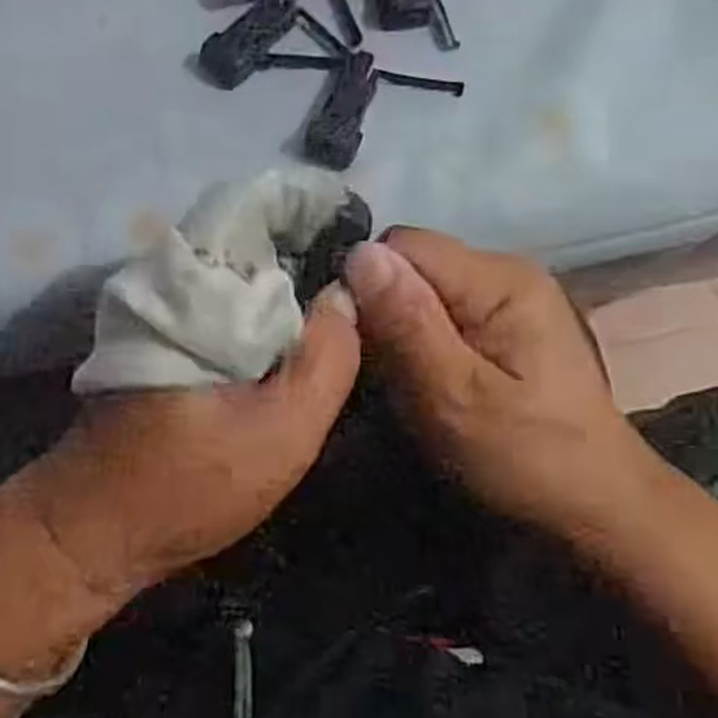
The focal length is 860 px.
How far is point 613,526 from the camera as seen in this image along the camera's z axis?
0.859 feet

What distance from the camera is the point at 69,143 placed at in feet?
1.11

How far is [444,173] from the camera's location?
352 mm

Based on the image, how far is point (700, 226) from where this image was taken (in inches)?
14.67

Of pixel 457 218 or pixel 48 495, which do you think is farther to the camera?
pixel 457 218

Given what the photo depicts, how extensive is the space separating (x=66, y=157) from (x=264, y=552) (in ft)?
0.57

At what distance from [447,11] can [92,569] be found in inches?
10.33

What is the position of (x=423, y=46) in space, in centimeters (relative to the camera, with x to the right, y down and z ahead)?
(2.7, -13.4, 35.5)

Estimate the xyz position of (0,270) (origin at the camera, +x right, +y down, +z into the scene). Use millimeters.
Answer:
(-145, -36, 332)

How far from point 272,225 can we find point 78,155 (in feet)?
0.47

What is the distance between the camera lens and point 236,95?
34.9 centimetres

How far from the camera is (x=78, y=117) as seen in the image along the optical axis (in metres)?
0.34

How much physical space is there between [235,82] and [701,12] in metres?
0.20

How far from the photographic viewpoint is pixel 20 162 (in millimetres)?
332

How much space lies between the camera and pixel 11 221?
33.1 centimetres

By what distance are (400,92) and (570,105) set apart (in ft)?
0.23

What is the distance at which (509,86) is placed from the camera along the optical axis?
1.163 feet

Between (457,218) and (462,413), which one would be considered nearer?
(462,413)

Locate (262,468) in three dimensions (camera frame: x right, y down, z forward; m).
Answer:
(-0.028, 0.030, 0.250)

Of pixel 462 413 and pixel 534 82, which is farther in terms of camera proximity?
pixel 534 82

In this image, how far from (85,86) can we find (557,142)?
20.0cm
